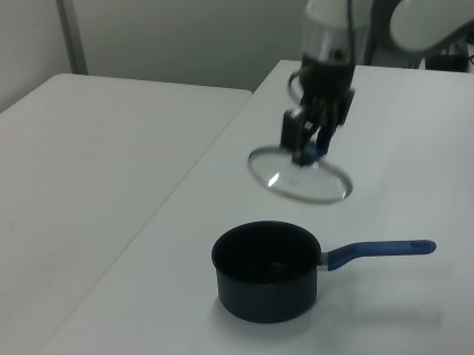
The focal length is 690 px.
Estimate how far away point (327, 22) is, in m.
0.878
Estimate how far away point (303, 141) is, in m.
1.002
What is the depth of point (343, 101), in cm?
103.6
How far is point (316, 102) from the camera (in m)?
0.964
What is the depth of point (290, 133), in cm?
99.3
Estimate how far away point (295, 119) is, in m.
0.954
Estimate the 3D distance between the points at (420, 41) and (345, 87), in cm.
17.8
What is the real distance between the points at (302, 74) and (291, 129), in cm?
7.7
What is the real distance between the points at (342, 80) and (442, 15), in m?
0.195
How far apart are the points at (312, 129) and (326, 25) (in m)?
0.158
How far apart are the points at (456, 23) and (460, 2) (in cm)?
2.2
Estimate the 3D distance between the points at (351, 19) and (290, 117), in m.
0.155
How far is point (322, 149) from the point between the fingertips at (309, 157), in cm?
2.9
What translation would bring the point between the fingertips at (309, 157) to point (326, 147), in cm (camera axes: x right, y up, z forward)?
2.7, 1.6, 0.5
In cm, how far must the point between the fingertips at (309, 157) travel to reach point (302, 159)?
3.7
